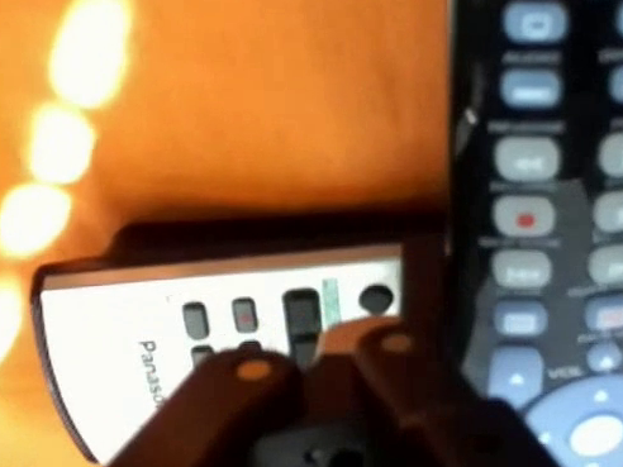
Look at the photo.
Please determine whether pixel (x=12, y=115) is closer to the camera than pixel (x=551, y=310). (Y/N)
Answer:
N
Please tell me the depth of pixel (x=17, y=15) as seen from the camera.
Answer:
~15.9 cm
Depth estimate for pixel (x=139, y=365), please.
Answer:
~18.1 cm
